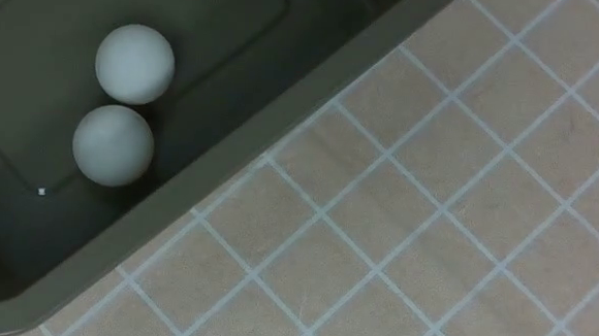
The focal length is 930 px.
Along the viewing direction, how far away is the spot at pixel (68, 26), in mm? Return JSON.
Answer:
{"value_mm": 480}
At what distance from the camera does the spot at pixel (337, 74) appear, in mm? Return JSON.
Answer:
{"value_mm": 404}
the spot at pixel (108, 46) vs the spot at pixel (461, 124), which is further away
Return JSON.
Answer:
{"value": "spot at pixel (461, 124)"}
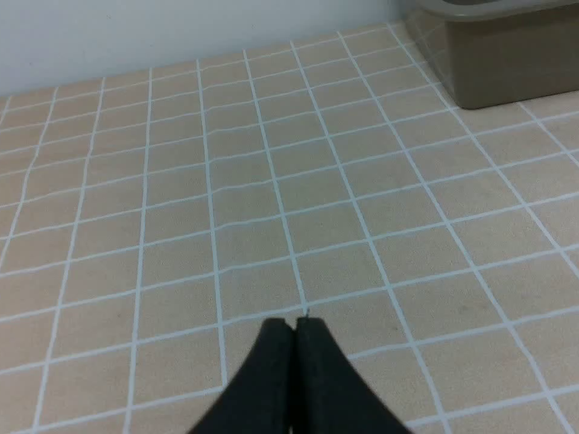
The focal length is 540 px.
Along the viewing direction, how far away is the spot at pixel (515, 192), in mm? Return JSON.
Answer:
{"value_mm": 350}
At what distance from the camera does the spot at pixel (160, 292) appear, in mm? Return JSON.
Answer:
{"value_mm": 324}
the spot at pixel (4, 205) vs the spot at pixel (453, 264), which is further away
Return JSON.
Answer:
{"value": "spot at pixel (4, 205)"}
